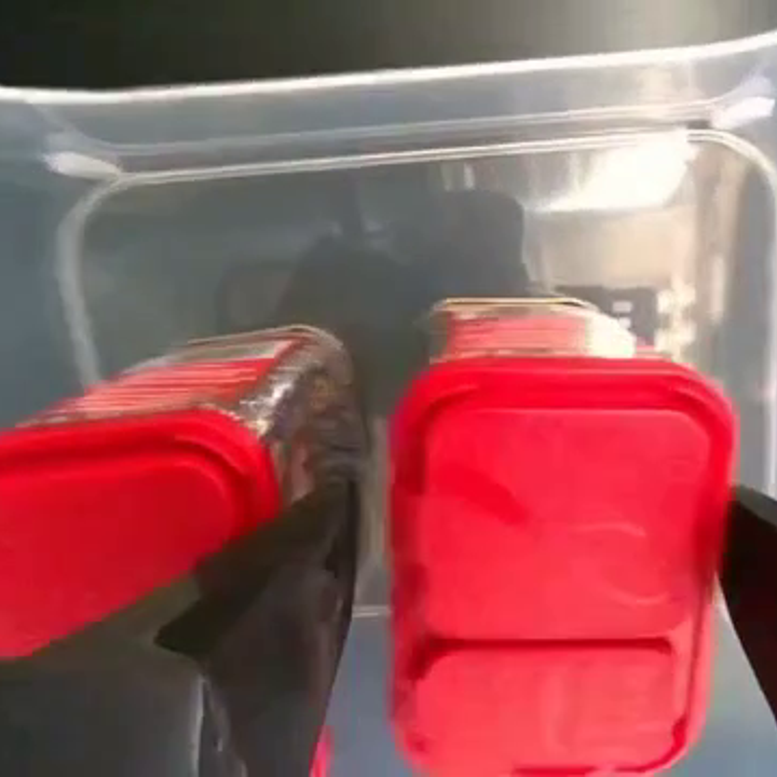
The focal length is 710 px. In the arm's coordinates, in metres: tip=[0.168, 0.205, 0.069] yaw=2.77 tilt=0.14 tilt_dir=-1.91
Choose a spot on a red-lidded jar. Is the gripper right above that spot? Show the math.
Red-lidded jar: pixel (562, 549)
Going straight down, the gripper lands at: (541, 511)
Gap right in the image ≈ 0.002 m
Gap up in the image ≈ 0.001 m
Image right, in the arm's axes = (cos(yaw), sin(yaw)) = (cos(2.77), sin(2.77)) = (-0.932, 0.363)
Image up, in the arm's axes = (-sin(yaw), cos(yaw)) = (-0.363, -0.932)
Move = gap right * image right + gap up * image up = 0.002 * (-0.932, 0.363) + 0.001 * (-0.363, -0.932) = (-0.002, 0.000) m
Goal = tip + move = (0.168, 0.205) + (-0.002, 0.000) = (0.166, 0.205) m
Length of the move = sqrt((-0.002)^2 + 0.000^2) = 0.002 m
Lined up (within 0.02 m)? 0.002 < 0.02, so yes
